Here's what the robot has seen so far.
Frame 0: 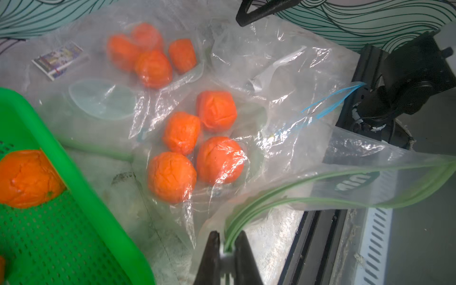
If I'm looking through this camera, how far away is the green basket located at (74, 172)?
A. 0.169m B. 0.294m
A.
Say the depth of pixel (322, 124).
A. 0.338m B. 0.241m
A.
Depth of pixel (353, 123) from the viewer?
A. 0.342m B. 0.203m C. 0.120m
A.
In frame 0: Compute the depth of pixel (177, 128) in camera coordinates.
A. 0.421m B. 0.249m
B.
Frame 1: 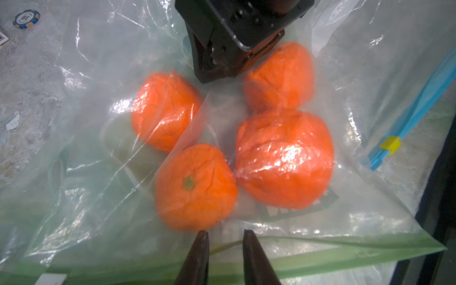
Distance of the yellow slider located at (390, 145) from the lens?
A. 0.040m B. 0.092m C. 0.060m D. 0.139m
D.
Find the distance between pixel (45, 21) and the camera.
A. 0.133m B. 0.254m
B.
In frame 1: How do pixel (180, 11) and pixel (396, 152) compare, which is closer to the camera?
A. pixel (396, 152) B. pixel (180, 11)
B.
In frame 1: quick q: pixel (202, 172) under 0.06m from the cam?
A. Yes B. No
B.
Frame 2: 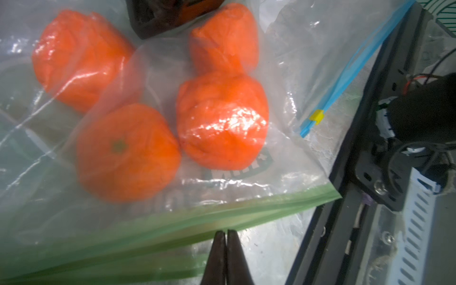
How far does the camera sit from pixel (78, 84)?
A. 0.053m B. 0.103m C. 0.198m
B.
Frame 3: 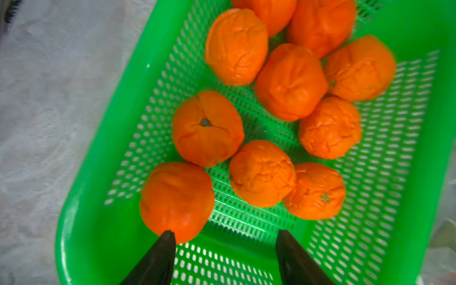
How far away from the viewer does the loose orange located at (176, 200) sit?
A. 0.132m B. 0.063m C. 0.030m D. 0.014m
A.
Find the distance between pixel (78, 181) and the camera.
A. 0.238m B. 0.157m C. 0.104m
C.
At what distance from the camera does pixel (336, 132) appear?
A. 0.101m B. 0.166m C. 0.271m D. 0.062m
B.
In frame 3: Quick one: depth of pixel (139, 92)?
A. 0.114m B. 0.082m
A.
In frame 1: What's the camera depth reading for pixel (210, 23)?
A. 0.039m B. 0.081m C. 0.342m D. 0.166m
B.
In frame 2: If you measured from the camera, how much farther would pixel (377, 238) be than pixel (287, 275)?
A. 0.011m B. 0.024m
B.
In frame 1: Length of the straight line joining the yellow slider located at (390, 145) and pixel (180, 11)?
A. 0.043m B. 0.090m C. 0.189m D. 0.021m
C.
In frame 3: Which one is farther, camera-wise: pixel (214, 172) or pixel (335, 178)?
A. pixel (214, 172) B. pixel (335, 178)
A.
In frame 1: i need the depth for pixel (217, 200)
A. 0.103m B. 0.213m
A.
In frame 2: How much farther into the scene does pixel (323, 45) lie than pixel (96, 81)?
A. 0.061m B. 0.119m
B.
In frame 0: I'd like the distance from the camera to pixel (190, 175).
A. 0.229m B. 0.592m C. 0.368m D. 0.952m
A.
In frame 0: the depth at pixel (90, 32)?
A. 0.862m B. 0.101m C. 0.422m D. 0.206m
C.
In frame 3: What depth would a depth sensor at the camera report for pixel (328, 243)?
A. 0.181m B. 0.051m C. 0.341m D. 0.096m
A.
